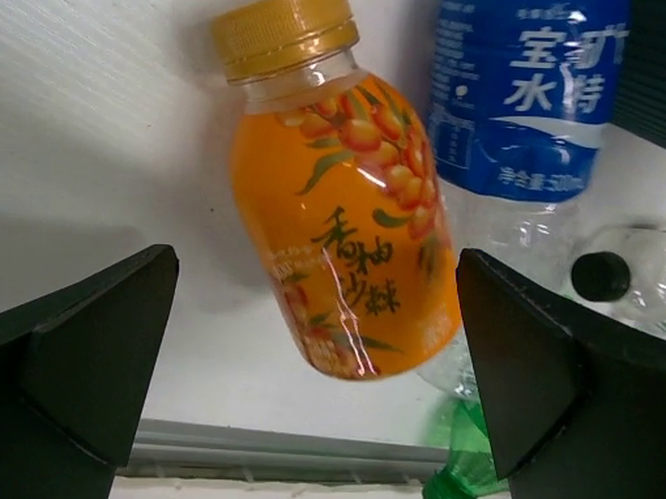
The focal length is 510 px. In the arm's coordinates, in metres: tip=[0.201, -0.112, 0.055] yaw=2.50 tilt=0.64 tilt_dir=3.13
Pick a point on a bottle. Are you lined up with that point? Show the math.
Bottle: pixel (334, 184)
Spot straight below the gripper: (313, 257)
Gap right in the image ≈ 0.004 m
Gap up in the image ≈ 0.025 m
Image right, in the arm's axes = (cos(yaw), sin(yaw)) = (cos(2.50), sin(2.50)) = (-0.801, 0.598)
Image up, in the arm's axes = (-sin(yaw), cos(yaw)) = (-0.598, -0.801)
Move = gap right · image right + gap up · image up = 0.004 · (-0.801, 0.598) + 0.025 · (-0.598, -0.801) = (-0.018, -0.018) m
New position = tip + move = (0.201, -0.112) + (-0.018, -0.018) = (0.183, -0.130) m
Distance to move = √((-0.018)² + (-0.018)²) = 0.025 m
Lined up (within 0.02 m)? 0.025 ≥ 0.02, so no
